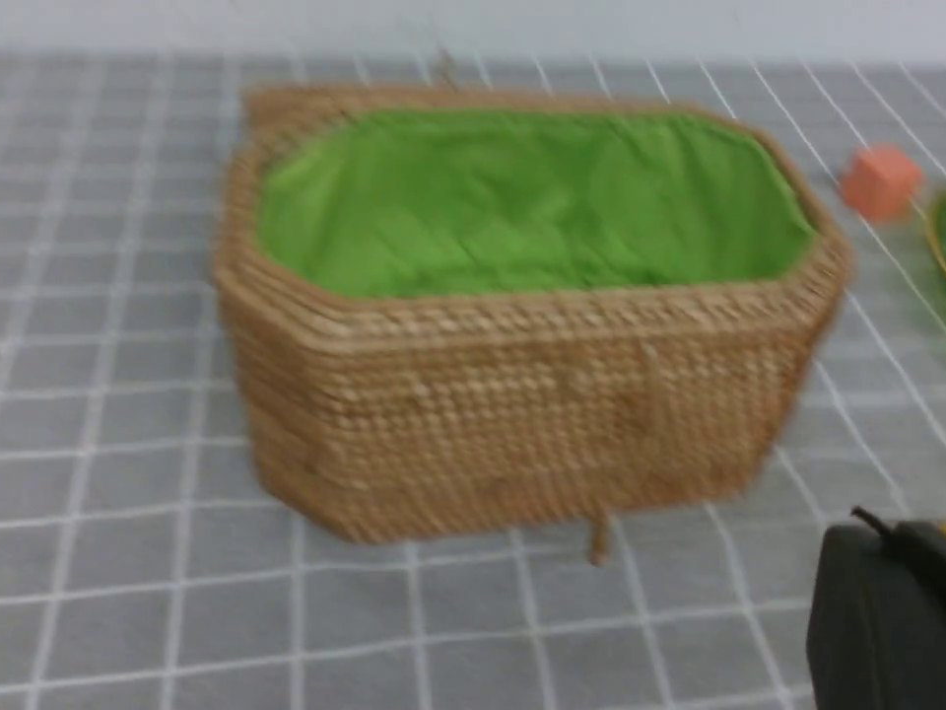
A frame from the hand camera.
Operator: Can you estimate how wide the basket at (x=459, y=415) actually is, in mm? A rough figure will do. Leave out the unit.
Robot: 234
